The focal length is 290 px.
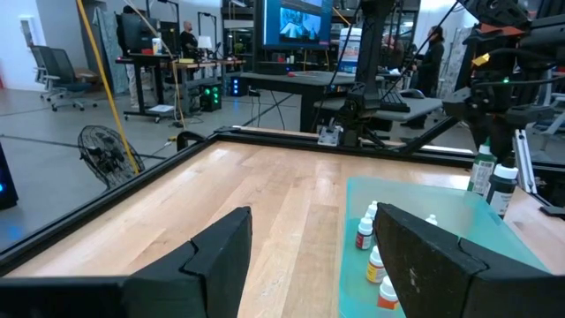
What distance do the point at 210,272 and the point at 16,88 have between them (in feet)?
21.05

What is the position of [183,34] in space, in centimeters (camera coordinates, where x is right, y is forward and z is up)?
(-138.7, 387.3, 175.0)

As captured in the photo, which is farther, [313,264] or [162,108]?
[162,108]

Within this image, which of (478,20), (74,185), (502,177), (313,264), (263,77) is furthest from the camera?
(74,185)

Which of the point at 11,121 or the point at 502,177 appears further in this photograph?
the point at 11,121

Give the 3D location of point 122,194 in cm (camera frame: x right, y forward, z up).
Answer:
(-27.1, 47.3, -5.4)

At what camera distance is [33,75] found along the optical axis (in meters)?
4.47

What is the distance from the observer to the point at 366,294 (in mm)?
310

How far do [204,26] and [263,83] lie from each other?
3943mm

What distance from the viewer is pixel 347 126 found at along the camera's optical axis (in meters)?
0.73

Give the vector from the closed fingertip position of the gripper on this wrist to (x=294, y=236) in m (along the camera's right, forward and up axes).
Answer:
(0.003, 0.297, -0.086)

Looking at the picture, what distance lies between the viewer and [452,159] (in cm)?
70.2

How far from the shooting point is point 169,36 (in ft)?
12.30

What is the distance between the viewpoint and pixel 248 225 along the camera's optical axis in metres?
0.09

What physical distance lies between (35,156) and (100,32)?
2097 millimetres

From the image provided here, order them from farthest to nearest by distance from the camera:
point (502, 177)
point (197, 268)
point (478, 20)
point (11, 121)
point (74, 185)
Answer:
point (11, 121) → point (74, 185) → point (478, 20) → point (502, 177) → point (197, 268)

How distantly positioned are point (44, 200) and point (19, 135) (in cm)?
193.0

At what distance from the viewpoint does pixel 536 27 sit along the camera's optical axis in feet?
1.41

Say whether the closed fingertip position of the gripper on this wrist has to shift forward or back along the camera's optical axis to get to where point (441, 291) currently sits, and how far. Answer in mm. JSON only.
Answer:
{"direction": "back", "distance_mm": 43}

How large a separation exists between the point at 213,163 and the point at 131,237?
0.28 metres

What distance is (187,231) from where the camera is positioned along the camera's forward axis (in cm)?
40.3

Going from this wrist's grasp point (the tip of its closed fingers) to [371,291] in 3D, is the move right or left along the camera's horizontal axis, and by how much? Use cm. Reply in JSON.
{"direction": "right", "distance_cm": 8.5}

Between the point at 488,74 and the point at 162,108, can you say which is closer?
the point at 488,74

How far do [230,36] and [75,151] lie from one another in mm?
2877

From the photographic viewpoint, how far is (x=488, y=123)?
1.609 ft

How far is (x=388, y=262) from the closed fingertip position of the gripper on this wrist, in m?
0.03

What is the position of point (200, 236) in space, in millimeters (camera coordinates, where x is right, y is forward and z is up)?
(-23, 77, -20)
